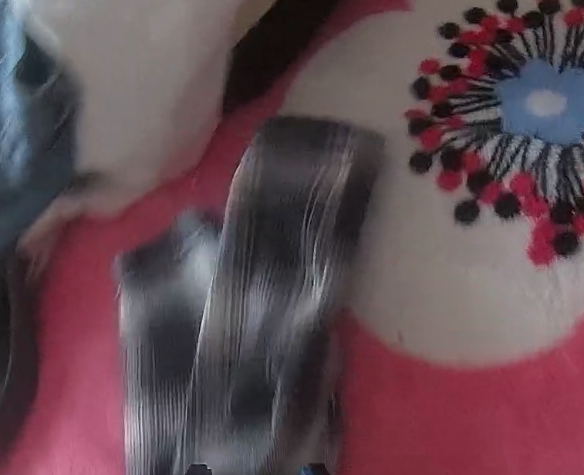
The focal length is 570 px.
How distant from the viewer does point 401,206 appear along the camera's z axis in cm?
21.6

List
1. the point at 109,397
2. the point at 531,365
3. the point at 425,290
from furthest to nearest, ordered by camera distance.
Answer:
the point at 109,397, the point at 425,290, the point at 531,365

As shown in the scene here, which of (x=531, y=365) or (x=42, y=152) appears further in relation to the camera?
(x=42, y=152)

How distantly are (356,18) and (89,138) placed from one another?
14.5 centimetres

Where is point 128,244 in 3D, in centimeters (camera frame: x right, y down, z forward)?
(-8.8, 0.2, 30.3)

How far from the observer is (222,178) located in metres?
0.28

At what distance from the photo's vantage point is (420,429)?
0.574 ft

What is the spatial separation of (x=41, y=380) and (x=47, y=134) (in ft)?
0.47

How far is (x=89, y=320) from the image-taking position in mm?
300

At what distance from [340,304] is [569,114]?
0.366 ft

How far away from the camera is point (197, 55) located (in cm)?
24.3

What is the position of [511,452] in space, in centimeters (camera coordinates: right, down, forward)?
(6.7, 6.2, 15.5)

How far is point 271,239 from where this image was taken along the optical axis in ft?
0.68

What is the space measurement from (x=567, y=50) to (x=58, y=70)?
219 mm

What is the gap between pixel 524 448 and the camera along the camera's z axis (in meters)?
0.15

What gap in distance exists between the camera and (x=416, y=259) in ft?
0.66

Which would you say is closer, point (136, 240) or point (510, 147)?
point (510, 147)

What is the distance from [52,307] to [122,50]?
16.8cm

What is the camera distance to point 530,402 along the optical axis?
15.9 cm

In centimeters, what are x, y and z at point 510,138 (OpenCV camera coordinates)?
(7.9, -3.8, 19.9)

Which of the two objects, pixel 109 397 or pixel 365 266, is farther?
pixel 109 397

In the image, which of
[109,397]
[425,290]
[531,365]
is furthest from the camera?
[109,397]

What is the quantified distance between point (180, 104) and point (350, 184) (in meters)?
0.10
